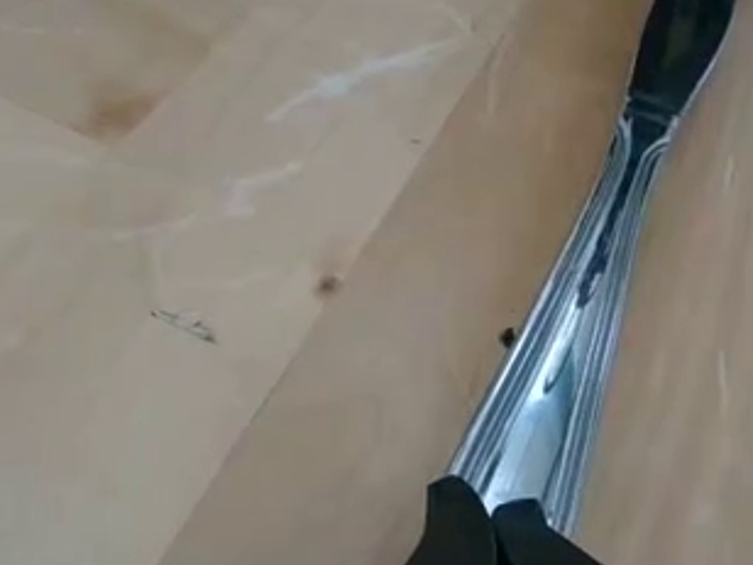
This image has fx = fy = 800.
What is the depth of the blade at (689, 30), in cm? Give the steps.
True size ≈ 1.5 cm
Edge pixels: (651, 16), (720, 42)
Size in pixels = √((720 - 651)² + (42 - 16)²) = 74 px
Depth = focal length × true size / size in pixels = 800 × 1.5 / 74 = 16.2 cm
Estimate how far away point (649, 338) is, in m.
0.125
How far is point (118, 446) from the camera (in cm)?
10.2
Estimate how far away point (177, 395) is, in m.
0.107
